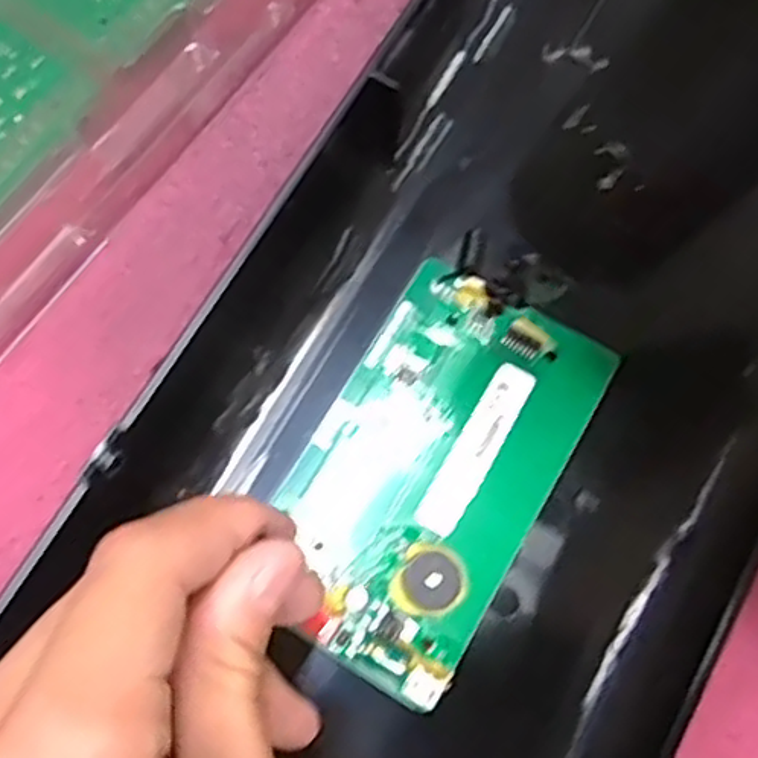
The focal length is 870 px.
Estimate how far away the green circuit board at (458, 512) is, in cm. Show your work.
Endpoints: (527, 306), (329, 656)
True size ≈ 10.5 cm
Size in the image = √((527 - 329)² + (656 - 306)²) = 402 px
Distance from the camera = focal length × true size / size in the image = 870 × 10.5 / 402 = 22.7 cm
